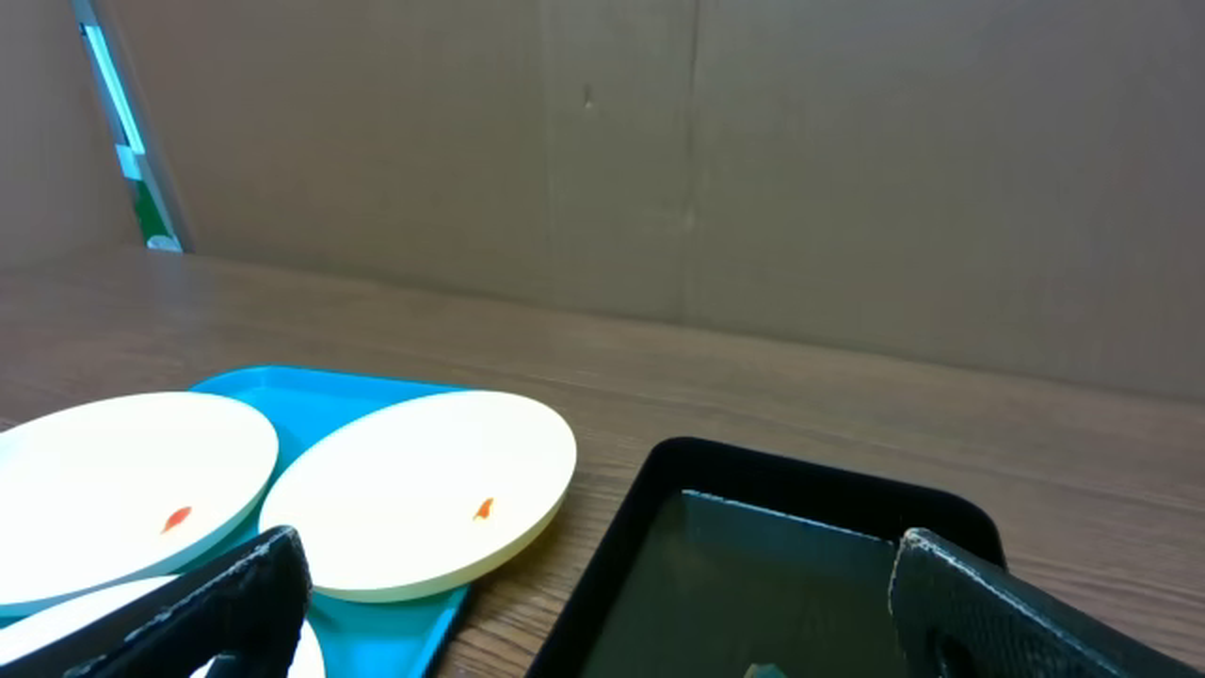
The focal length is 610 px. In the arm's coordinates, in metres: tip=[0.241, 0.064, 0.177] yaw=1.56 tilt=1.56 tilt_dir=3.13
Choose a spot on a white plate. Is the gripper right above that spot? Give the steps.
White plate: at (424, 479)
Where the gripper would land: below the image
Offset right in the image ≈ -0.110 m
Offset up in the image ≈ 0.243 m
Image right, in the arm's axes = (cos(yaw), sin(yaw)) = (cos(1.56), sin(1.56)) = (0.011, 1.000)
Image up, in the arm's axes = (-sin(yaw), cos(yaw)) = (-1.000, 0.011)
Move = offset right * image right + offset up * image up = -0.110 * (0.011, 1.000) + 0.243 * (-1.000, 0.011) = (-0.244, -0.107) m
Target = tip + move = (0.241, 0.064) + (-0.244, -0.107) = (-0.003, -0.043) m
Length of the move = sqrt((-0.244)^2 + (-0.107)^2) = 0.266 m
Lined up (within 0.02 m)? 0.266 >= 0.02, so no
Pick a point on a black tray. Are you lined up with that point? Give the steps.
Black tray: at (791, 567)
Where the gripper would land: below the image
Offset right in the image ≈ 0.107 m
Offset up in the image ≈ 0.175 m
Image right, in the arm's axes = (cos(yaw), sin(yaw)) = (cos(1.56), sin(1.56)) = (0.011, 1.000)
Image up, in the arm's axes = (-sin(yaw), cos(yaw)) = (-1.000, 0.011)
Move = offset right * image right + offset up * image up = 0.107 * (0.011, 1.000) + 0.175 * (-1.000, 0.011) = (-0.174, 0.109) m
Target = tip + move = (0.241, 0.064) + (-0.174, 0.109) = (0.067, 0.173) m
Length of the move = sqrt((-0.174)^2 + 0.109^2) = 0.205 m
Lined up (within 0.02 m)? 0.205 >= 0.02, so no
